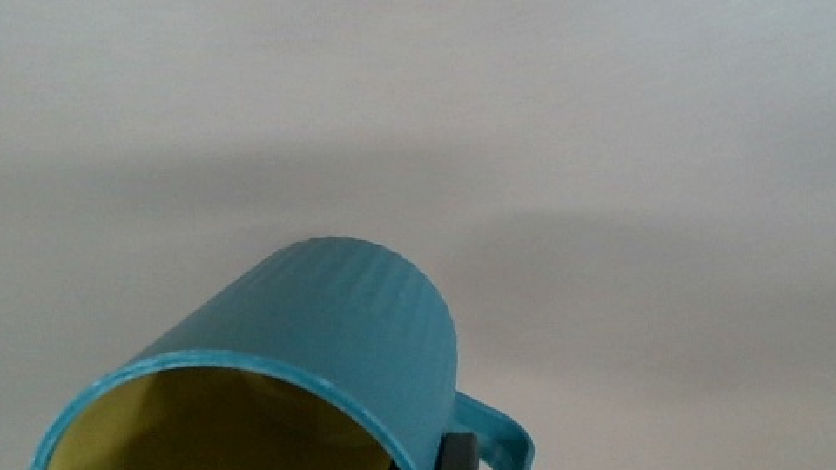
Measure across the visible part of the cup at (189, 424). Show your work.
True span ~ 9.7 cm
Opposite edges: (32, 462), (455, 361)
Span in pixels = sqrt((455 - 32)**2 + (462 - 361)**2) = 435 px
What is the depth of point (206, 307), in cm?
15.6
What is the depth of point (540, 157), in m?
0.300
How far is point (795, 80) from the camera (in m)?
0.288
